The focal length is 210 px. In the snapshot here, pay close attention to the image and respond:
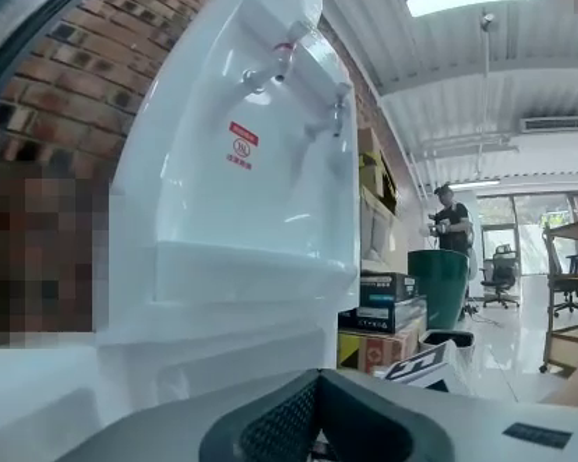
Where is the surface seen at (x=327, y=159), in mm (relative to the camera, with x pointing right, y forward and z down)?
(61, 340, -119)

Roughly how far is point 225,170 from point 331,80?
0.265m

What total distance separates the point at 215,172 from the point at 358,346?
1.673ft

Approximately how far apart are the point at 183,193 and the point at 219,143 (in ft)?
0.220

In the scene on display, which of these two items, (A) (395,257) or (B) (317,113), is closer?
(B) (317,113)

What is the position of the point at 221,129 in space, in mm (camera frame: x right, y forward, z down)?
(-69, 205, -103)

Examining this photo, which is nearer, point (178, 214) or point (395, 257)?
point (178, 214)

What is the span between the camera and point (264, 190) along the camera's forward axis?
24.2cm

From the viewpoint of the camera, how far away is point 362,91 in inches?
70.88

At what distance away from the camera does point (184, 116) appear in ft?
0.561

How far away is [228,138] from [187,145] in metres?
0.049

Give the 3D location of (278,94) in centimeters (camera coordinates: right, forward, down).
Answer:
(-1.9, 27.2, -18.9)

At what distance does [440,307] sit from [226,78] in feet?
5.560

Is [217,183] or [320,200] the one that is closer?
[217,183]

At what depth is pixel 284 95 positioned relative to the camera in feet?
0.918

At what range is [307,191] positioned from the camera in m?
0.299

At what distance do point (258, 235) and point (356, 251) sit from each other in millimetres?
163

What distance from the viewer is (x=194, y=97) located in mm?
178

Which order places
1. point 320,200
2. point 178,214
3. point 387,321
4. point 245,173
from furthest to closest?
point 387,321 > point 320,200 > point 245,173 > point 178,214

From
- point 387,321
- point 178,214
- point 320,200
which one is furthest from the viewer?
point 387,321

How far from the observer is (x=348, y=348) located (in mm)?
484

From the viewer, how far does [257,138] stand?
24.2 centimetres

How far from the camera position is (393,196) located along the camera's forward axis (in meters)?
0.752
